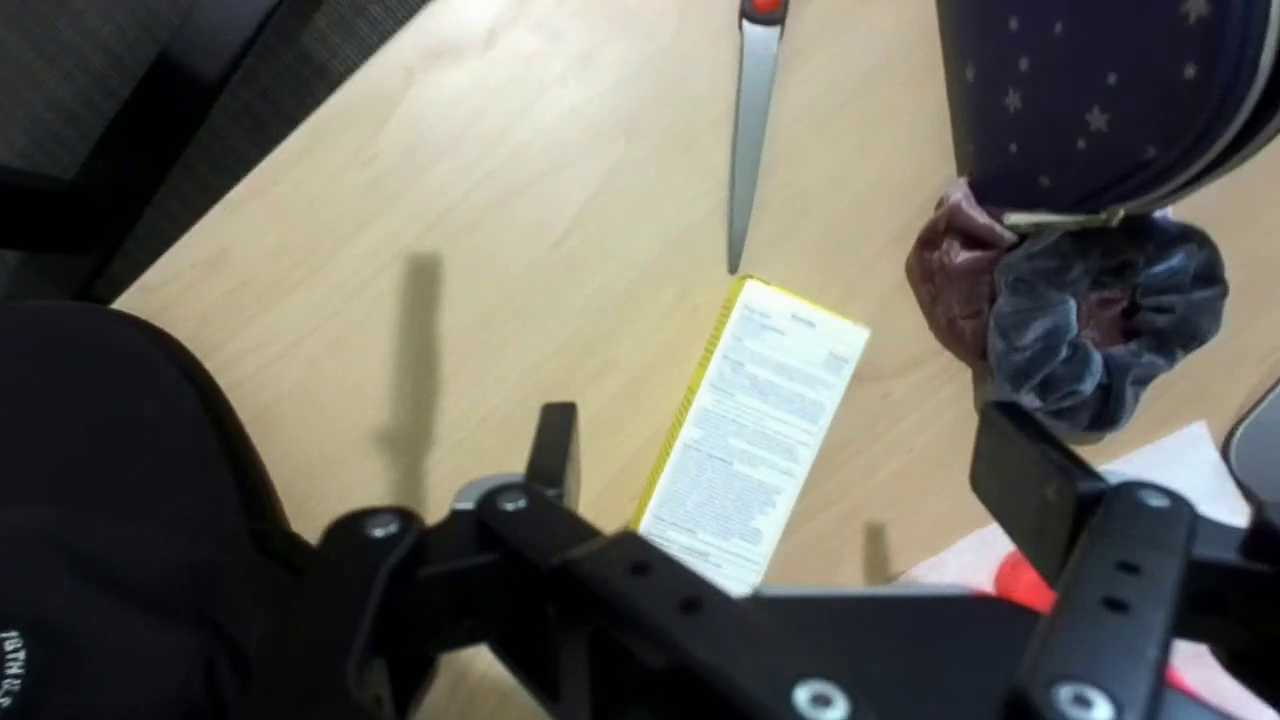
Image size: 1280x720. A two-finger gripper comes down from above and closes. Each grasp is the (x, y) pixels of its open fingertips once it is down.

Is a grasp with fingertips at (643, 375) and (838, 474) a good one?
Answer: Yes

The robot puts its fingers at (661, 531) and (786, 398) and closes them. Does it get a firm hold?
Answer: No

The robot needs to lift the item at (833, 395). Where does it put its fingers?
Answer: [[657, 391], [823, 460]]

